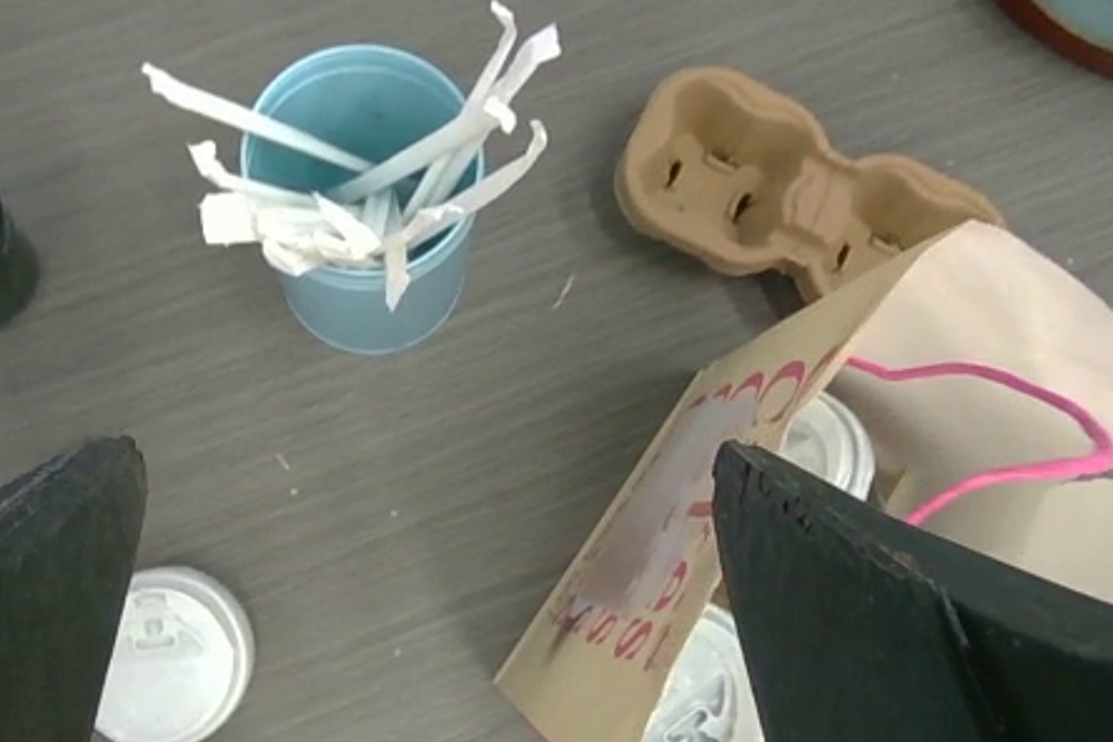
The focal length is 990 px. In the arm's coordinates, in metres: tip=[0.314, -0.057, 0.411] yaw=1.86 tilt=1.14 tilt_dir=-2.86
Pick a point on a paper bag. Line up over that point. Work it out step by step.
Paper bag: pixel (973, 299)
Where the gripper would land: (413, 563)
Error right in the picture ≈ 0.185 m
Error up in the picture ≈ 0.075 m
Picture right, in the arm's axes = (cos(yaw), sin(yaw)) = (cos(1.86), sin(1.86)) = (-0.285, 0.958)
Picture up, in the arm's axes = (-sin(yaw), cos(yaw)) = (-0.958, -0.285)
Move = error right × picture right + error up × picture up = 0.185 × (-0.285, 0.958) + 0.075 × (-0.958, -0.285) = (-0.125, 0.156) m
Target = tip + move = (0.314, -0.057) + (-0.125, 0.156) = (0.189, 0.099) m
Distance to move = √((-0.125)² + 0.156²) = 0.200 m
Lined up before the move (within 0.02 m)? 0.200 ≥ 0.02, so no
